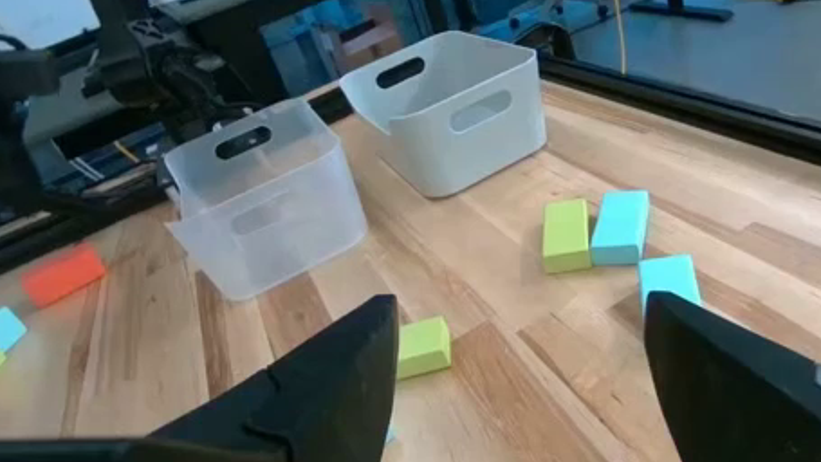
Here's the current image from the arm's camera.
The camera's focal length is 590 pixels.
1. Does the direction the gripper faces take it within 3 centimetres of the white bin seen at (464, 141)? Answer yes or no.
no
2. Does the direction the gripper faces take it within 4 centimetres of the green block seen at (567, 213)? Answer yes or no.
no
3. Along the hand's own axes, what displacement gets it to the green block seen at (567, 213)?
The gripper should go 5.3 centimetres to the right, 8.4 centimetres down and 28.1 centimetres forward.
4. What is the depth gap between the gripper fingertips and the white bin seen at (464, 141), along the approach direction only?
The white bin seen at (464, 141): 37.3 centimetres.
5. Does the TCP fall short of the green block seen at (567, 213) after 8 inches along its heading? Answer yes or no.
yes
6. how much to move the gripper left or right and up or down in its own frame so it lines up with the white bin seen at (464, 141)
To line the gripper up with the white bin seen at (464, 141) in its own frame, it should move 1.9 centimetres to the left and 5.5 centimetres down.
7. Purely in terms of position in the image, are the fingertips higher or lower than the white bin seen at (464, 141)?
In the image, the fingertips appear lower than the white bin seen at (464, 141).
